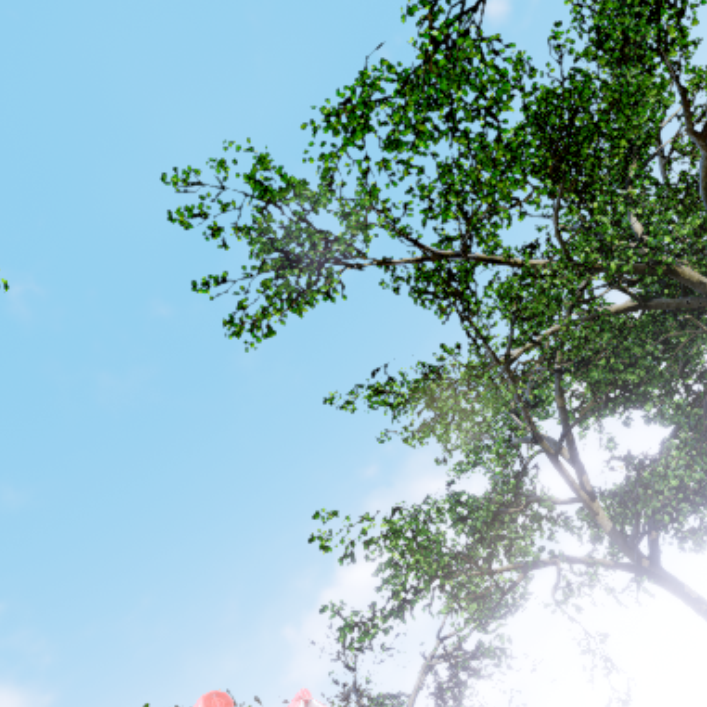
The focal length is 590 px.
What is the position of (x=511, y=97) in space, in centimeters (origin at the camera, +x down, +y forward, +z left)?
(-677, 1516, -420)

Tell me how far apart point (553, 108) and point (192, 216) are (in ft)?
32.0

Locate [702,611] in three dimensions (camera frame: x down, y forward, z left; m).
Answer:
(7.56, 17.11, -10.38)

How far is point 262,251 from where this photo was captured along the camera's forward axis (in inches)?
582

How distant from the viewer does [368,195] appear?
11.0 m

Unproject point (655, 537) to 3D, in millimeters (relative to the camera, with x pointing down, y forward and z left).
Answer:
(5824, 18594, -9771)

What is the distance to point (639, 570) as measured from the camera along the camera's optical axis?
17.6 meters

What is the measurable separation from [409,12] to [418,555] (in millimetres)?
11587

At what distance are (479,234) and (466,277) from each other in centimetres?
138

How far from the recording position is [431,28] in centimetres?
802

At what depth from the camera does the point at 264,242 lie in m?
14.3

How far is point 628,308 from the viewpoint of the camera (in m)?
17.5

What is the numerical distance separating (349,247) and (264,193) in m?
2.42

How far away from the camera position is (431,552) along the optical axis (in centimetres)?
1422

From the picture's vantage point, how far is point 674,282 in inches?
735

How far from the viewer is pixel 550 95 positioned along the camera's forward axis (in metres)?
14.9
